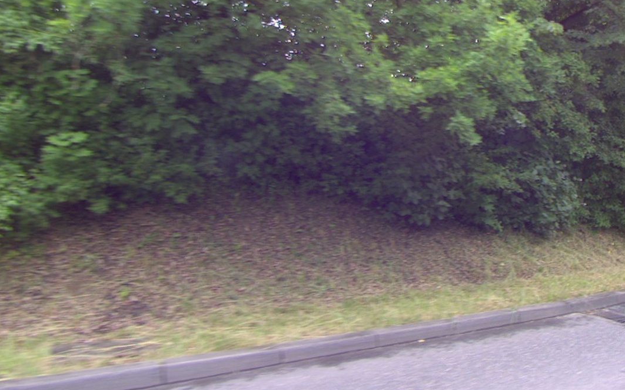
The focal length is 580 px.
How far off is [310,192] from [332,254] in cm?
125

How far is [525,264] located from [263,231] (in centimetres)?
431

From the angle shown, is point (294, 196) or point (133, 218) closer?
point (133, 218)

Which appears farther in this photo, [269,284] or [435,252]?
[435,252]

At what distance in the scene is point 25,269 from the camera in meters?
5.91

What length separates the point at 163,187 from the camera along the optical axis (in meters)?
7.17

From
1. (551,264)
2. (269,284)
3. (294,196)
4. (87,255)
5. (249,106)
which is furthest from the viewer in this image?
(551,264)

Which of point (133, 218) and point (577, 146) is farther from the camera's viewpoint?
point (577, 146)

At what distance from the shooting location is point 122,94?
7.47 meters

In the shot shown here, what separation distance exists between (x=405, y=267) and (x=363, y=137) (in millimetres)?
2600

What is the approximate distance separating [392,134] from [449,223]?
185 cm

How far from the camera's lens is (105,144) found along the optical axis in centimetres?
697

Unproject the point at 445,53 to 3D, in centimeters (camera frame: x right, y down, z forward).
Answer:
(158, -162, 681)

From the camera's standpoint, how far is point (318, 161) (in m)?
8.79

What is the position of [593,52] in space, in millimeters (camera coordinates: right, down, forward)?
(4657, -2269, 9393)

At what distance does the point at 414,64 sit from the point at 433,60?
242mm

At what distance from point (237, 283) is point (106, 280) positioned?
1380 mm

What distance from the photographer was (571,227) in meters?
11.0

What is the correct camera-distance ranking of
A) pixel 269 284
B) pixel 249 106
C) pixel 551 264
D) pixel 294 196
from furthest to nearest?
pixel 551 264, pixel 294 196, pixel 249 106, pixel 269 284

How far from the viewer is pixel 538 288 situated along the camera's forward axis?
7.41 metres

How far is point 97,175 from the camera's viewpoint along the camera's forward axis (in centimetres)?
656

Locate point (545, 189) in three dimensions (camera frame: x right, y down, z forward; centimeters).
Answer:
(414, -9, 1013)

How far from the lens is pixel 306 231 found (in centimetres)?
789
